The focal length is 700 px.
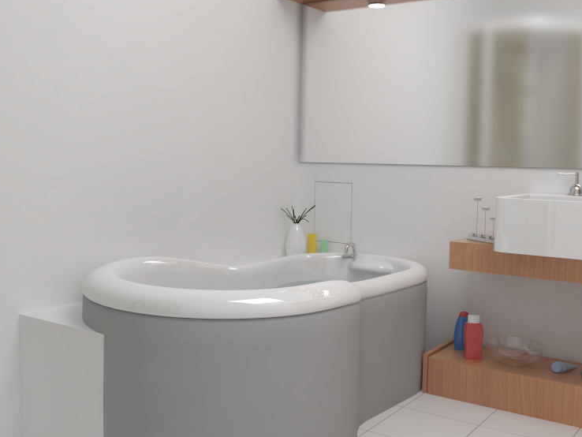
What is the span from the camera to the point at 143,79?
9.61ft

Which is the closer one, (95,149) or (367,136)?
(95,149)

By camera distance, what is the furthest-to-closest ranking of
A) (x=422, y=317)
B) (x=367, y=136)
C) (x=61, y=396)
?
1. (x=367, y=136)
2. (x=422, y=317)
3. (x=61, y=396)

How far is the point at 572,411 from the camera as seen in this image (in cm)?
291

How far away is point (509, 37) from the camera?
3.29m

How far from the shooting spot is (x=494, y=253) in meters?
3.04

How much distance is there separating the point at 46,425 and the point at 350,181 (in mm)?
2029

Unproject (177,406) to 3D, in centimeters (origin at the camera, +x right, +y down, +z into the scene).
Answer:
(-35, 57, 214)

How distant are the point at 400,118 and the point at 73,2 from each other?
5.72 feet

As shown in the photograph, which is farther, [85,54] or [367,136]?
[367,136]

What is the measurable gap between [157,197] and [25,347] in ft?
2.84

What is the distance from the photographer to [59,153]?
2.60 meters

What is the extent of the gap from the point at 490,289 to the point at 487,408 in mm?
593

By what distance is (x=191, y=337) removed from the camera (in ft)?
6.94

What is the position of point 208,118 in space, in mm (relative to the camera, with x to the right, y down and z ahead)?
(-391, -474, 3295)

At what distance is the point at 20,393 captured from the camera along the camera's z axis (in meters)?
2.52

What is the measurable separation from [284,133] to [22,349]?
188 centimetres

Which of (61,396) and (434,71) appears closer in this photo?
(61,396)

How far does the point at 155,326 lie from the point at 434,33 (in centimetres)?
216

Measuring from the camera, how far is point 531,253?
277 centimetres

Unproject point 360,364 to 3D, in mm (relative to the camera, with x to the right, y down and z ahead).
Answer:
(275, 577, 2791)

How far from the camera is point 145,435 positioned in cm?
218

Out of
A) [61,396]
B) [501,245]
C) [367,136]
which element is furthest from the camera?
[367,136]
